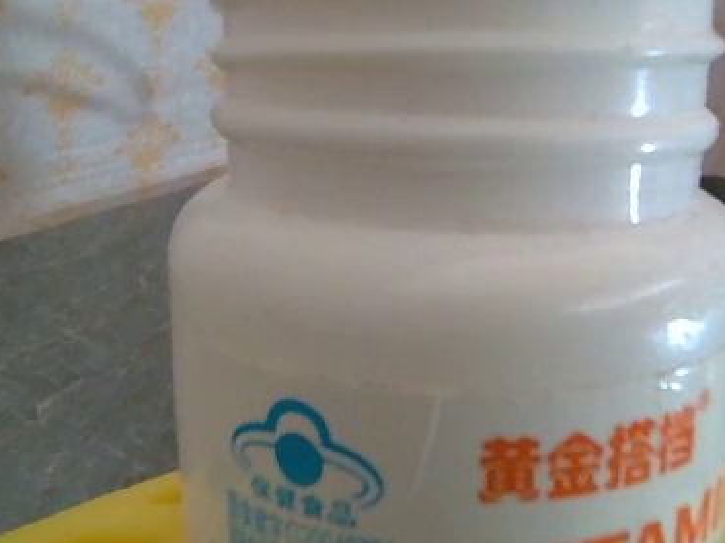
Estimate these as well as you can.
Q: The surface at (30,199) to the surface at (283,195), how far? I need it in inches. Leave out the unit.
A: 22.7
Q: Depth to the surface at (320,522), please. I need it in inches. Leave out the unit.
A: 2.3
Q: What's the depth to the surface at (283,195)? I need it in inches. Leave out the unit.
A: 2.4
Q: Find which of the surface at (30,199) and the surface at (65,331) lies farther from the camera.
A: surface at (30,199)
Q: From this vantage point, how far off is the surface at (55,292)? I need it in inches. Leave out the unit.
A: 20.7
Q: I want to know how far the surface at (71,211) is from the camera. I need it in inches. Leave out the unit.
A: 23.8
